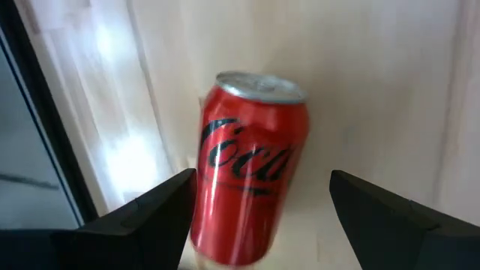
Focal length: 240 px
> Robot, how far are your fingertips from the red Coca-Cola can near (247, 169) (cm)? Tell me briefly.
From the end effector fingertips to the red Coca-Cola can near (247, 169) it is 1cm.
